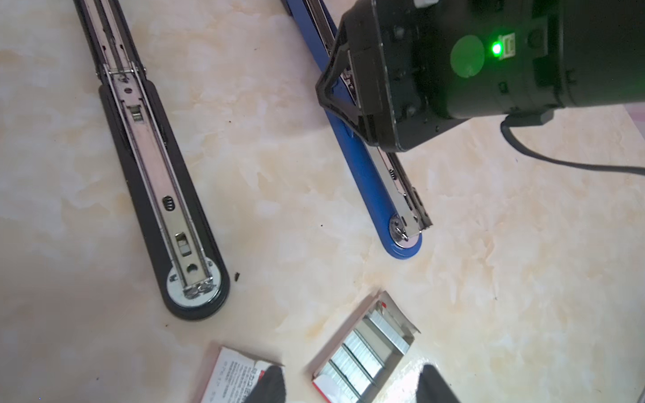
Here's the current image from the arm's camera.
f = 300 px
depth from camera for point [8, 172]

185 mm.

Point to any staples, then give the depth in mm.

[361, 358], 206 mm

Can you tell if the black stapler seen at [154, 165] is more than 300 mm away from the camera? Reply YES or NO.

NO.

Find the distance between point [101, 266] and the camera.

182 mm.

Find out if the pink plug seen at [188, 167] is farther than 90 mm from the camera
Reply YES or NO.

Not found.

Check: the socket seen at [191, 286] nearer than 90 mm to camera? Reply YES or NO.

Not in frame.

